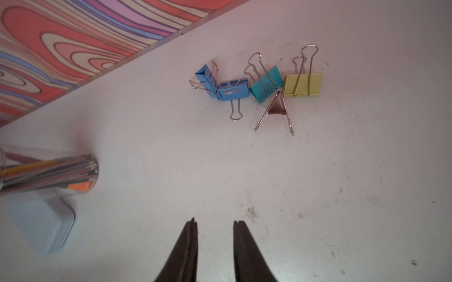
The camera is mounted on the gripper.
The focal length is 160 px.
Q1. As viewed from the wrist camera, by how much is the yellow binder clip near 303,84 above or below the gripper's line?
[A] down: 5 cm
[B] up: 5 cm
A1. B

Q2. Follow the gripper's pointing line: does it get within 2 cm of the blue clip near 233,90?
[A] Yes
[B] No
A2. B

Q3. Advance the TCP 38 cm along its approach direction: would it remain short of the teal binder clip near 270,82?
[A] Yes
[B] No
A3. B

Q4. which direction should the robot hand go, and how much, to face the teal binder clip near 270,82 straight on
[A] left: 9 cm and up: 5 cm
[B] right: 9 cm and down: 5 cm
[C] right: 9 cm and up: 5 cm
[D] left: 9 cm and down: 5 cm
A4. C

Q5. Compute the depth of the yellow binder clip near 303,84 in camera coordinates.
[A] 39 cm
[B] 25 cm
A5. B

Q6. How far forward is the blue clip near 233,90, measured from the fingertips along where the gripper points?
[A] 37 cm
[B] 60 cm
[C] 22 cm
A6. C

